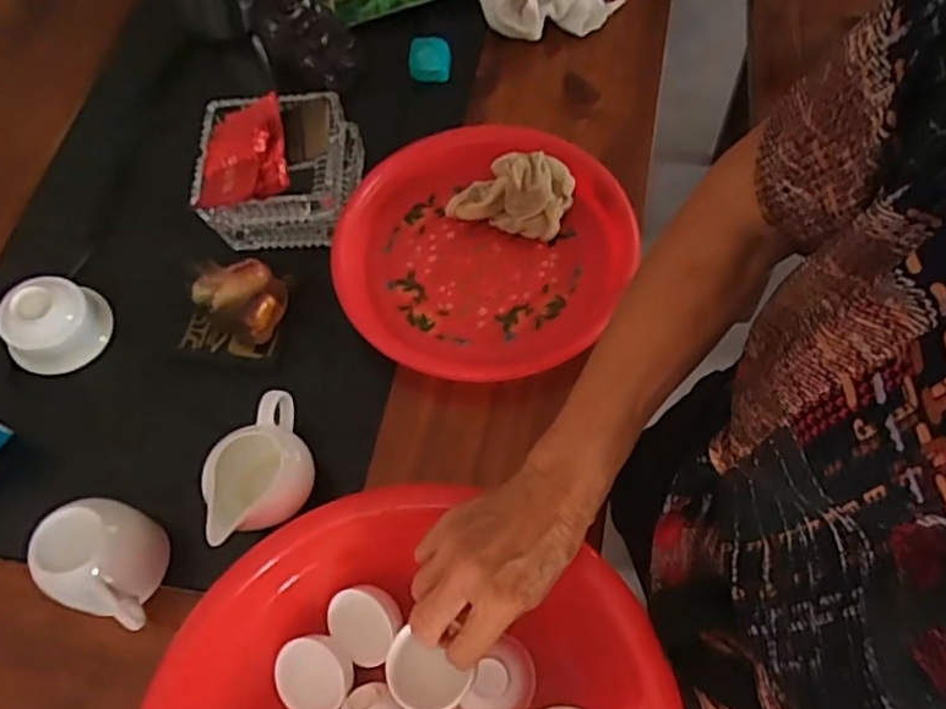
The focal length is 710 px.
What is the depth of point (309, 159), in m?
0.598
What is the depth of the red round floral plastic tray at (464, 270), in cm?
59.7
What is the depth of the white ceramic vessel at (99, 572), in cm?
49.8
